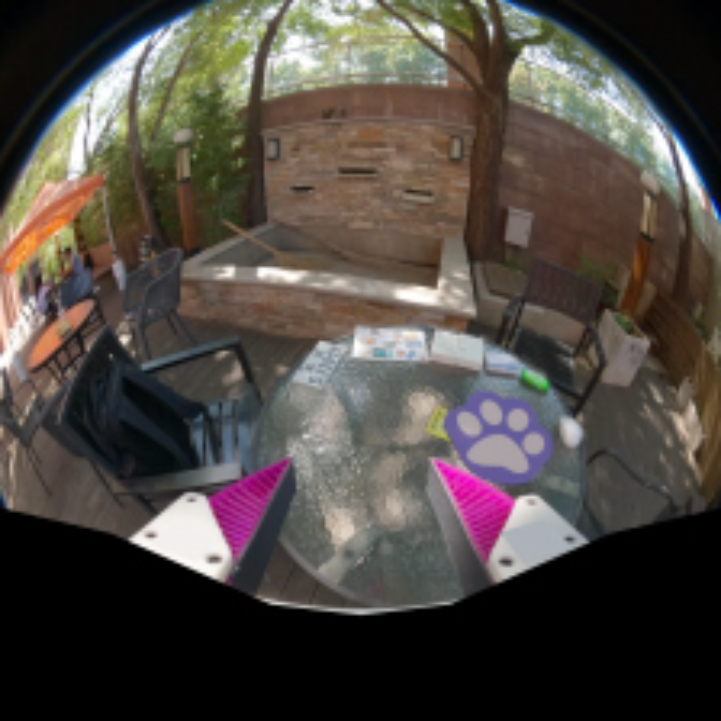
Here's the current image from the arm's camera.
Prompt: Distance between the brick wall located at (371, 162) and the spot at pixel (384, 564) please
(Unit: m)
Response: 3.42

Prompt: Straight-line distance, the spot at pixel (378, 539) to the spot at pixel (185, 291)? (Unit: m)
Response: 2.54

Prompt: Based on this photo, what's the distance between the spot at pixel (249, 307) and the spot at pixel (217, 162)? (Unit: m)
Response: 2.19

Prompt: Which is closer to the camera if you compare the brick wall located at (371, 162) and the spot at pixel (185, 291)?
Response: spot at pixel (185, 291)

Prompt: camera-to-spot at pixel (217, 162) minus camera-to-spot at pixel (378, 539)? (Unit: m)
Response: 2.01

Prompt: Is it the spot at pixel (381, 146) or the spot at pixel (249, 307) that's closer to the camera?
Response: spot at pixel (249, 307)

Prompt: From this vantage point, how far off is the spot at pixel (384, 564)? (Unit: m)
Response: 0.36

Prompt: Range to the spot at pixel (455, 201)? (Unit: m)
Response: 2.66

